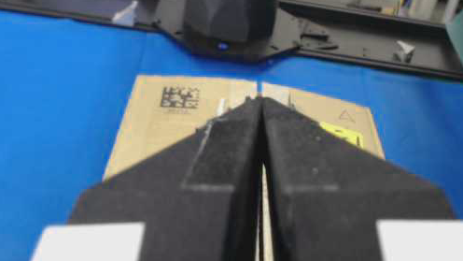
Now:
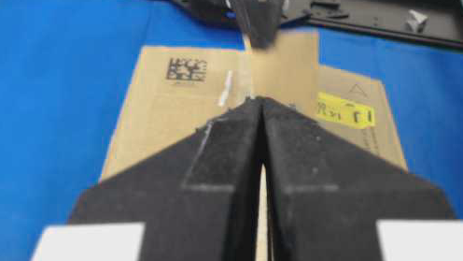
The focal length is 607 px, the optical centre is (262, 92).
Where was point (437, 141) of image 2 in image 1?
[425, 168]
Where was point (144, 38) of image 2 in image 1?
[137, 69]
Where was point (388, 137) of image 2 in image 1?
hidden
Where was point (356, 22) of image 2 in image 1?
[345, 53]
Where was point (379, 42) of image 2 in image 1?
[368, 72]
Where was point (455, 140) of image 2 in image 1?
[442, 167]
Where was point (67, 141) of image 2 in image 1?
[62, 169]
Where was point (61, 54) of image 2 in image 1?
[56, 85]
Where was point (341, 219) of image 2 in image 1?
on the gripper
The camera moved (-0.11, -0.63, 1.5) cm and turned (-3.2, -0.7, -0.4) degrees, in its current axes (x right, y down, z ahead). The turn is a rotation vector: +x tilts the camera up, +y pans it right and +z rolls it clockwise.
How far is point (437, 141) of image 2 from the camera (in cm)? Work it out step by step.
Match in image 1: (425, 168)
Lens distortion: small
Corrected for the turn = (425, 168) rotated by (3.2, 0.7, 0.4) degrees = (432, 135)
Parallax in y = 135 - 141 = -6 px, too small to triangulate
Depth by eye: about 66.9 cm
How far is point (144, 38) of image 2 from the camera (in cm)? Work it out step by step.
Match in image 1: (137, 69)
Lens distortion: small
Corrected for the turn = (137, 69) rotated by (3.2, 0.7, 0.4) degrees = (145, 34)
Parallax in y = 34 - 38 = -4 px, too small to triangulate
Depth by eye: about 73.7 cm
